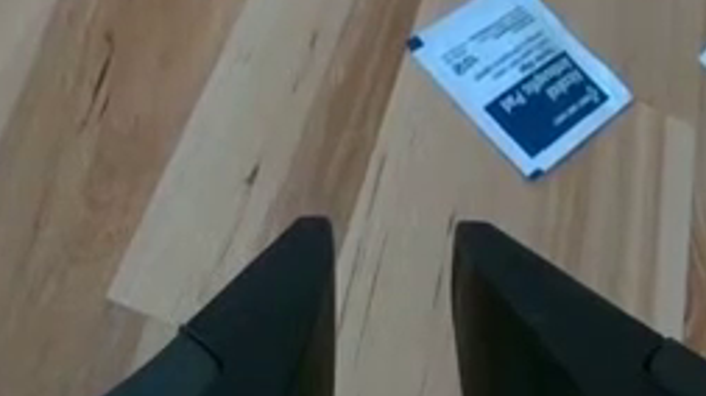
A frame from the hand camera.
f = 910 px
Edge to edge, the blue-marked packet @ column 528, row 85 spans five centimetres.
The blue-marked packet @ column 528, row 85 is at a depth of twenty-five centimetres.
